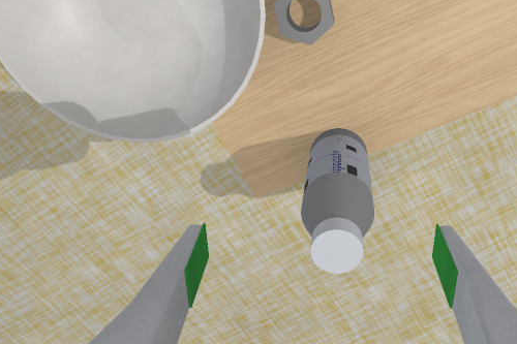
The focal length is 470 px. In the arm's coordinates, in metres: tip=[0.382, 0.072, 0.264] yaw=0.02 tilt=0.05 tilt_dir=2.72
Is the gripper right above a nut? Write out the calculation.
Nut: at (289, 23)
Spot straight below the gripper: (333, 66)
Gap right in the image: about -0.031 m
Gap up in the image: about 0.036 m
Image right, in the arm's axes = (cos(yaw), sin(yaw)) = (cos(0.02), sin(0.02)) = (1.000, 0.020)
Image up, in the arm's axes = (-sin(yaw), cos(yaw)) = (-0.020, 1.000)
Move = gap right * image right + gap up * image up = -0.031 * (1.000, 0.020) + 0.036 * (-0.020, 1.000) = (-0.032, 0.035) m
New position = tip + move = (0.382, 0.072) + (-0.032, 0.035) = (0.350, 0.107) m
Distance to move = sqrt((-0.032)^2 + 0.035^2) = 0.047 m
Lined up (within 0.02 m)? 0.047 >= 0.02, so no
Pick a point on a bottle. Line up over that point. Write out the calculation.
Bottle: at (337, 199)
Spot straight below the gripper: (333, 66)
Gap right in the image: about 0.006 m
Gap up in the image: about -0.055 m
Image right, in the arm's axes = (cos(yaw), sin(yaw)) = (cos(0.02), sin(0.02)) = (1.000, 0.020)
Image up, in the arm's axes = (-sin(yaw), cos(yaw)) = (-0.020, 1.000)
Move = gap right * image right + gap up * image up = 0.006 * (1.000, 0.020) + (-0.055) * (-0.020, 1.000) = (0.007, -0.055) m
New position = tip + move = (0.382, 0.072) + (0.007, -0.055) = (0.389, 0.017) m
Distance to move = sqrt(0.007^2 + (-0.055)^2) = 0.055 m
Lined up before moving (within 0.02 m)? 0.055 >= 0.02, so no
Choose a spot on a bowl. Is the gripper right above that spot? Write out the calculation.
Bowl: at (130, 45)
Spot straight below the gripper: (333, 66)
Gap right in the image: about -0.154 m
Gap up in the image: about 0.015 m
Image right, in the arm's axes = (cos(yaw), sin(yaw)) = (cos(0.02), sin(0.02)) = (1.000, 0.020)
Image up, in the arm's axes = (-sin(yaw), cos(yaw)) = (-0.020, 1.000)
Move = gap right * image right + gap up * image up = -0.154 * (1.000, 0.020) + 0.015 * (-0.020, 1.000) = (-0.154, 0.012) m
New position = tip + move = (0.382, 0.072) + (-0.154, 0.012) = (0.228, 0.084) m
Distance to move = sqrt((-0.154)^2 + 0.012^2) = 0.154 m
Lined up (within 0.02 m)? 0.154 >= 0.02, so no
